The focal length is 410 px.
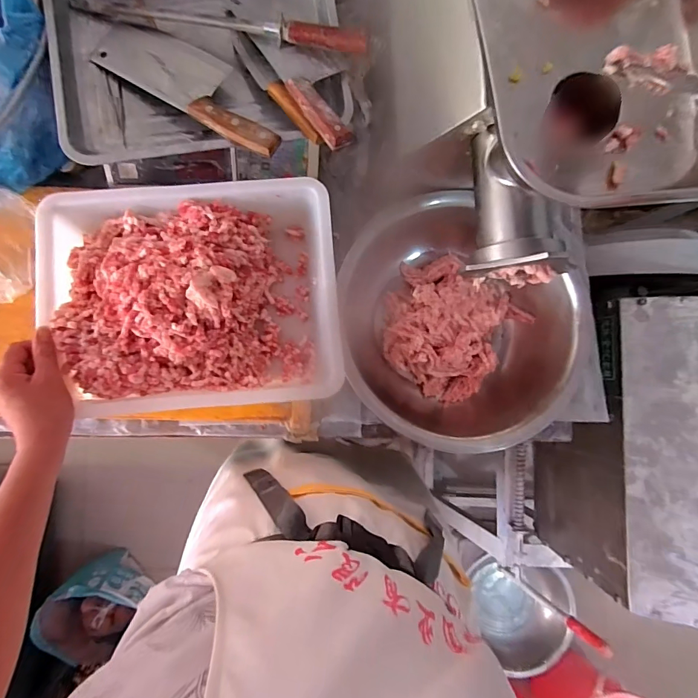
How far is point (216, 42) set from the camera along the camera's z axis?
550 millimetres

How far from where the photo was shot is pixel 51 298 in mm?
471

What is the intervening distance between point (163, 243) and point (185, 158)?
0.179 meters

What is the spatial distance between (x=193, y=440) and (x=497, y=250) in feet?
4.438

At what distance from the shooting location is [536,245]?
0.438 metres

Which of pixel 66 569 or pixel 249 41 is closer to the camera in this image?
pixel 249 41

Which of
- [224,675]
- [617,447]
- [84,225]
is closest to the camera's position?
[224,675]

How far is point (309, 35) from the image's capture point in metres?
0.526

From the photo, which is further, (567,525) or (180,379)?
(567,525)

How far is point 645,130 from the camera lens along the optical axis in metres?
0.353

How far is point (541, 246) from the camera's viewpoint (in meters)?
0.437

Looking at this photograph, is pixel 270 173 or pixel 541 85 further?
pixel 270 173

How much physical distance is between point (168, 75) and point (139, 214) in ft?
0.683

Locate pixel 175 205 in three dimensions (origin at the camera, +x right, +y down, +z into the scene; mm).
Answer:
(-239, -197, 529)

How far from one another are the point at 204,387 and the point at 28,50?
19.90 inches

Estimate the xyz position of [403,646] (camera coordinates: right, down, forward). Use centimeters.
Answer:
(3.2, 18.9, 27.7)

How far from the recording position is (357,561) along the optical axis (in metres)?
0.352

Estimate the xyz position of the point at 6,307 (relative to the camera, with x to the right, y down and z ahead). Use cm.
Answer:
(-52.4, -6.4, 56.6)

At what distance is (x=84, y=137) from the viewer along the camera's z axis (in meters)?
0.512

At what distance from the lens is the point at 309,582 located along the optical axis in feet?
1.023

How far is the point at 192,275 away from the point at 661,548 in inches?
33.70

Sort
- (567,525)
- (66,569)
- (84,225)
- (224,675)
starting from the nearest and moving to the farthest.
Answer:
(224,675), (84,225), (567,525), (66,569)

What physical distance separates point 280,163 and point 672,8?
0.449m
